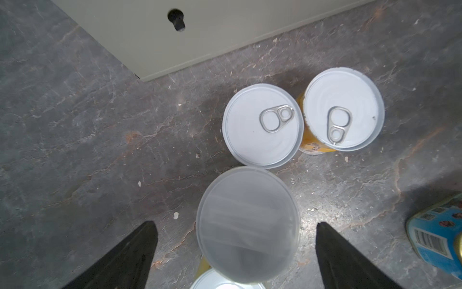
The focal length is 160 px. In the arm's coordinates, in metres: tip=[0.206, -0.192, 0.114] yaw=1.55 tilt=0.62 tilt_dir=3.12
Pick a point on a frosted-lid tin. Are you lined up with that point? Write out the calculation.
Frosted-lid tin: at (247, 230)
Where the gripper would land, going straight down: (232, 220)
Offset right in the picture: about 0.010 m
Offset up in the picture: about -0.006 m
Picture right, in the arm's axes = (cos(yaw), sin(yaw)) = (cos(1.55), sin(1.55)) = (0.021, 1.000)
Picture up, in the arm's axes = (-sin(yaw), cos(yaw)) = (-1.000, 0.021)
Move = offset right * picture right + offset up * picture up = 0.010 * (0.021, 1.000) + (-0.006) * (-1.000, 0.021) = (0.006, 0.010) m
Goal = tip + move = (0.206, -0.192) + (0.006, 0.010) = (0.212, -0.182) m
Length of the move = sqrt(0.006^2 + 0.010^2) = 0.012 m
Lined up (within 0.02 m)? 0.012 < 0.02, so yes
